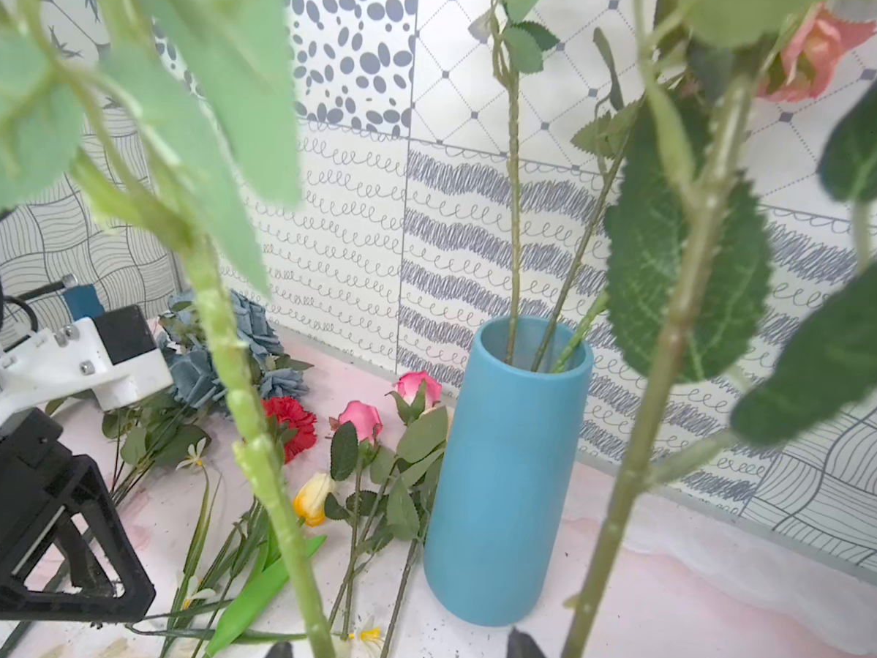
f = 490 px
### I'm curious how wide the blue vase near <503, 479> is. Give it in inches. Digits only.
3.1

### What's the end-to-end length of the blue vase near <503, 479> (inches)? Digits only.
8.5

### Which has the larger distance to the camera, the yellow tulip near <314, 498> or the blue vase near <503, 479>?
yellow tulip

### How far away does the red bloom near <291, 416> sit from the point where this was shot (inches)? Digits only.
19.1

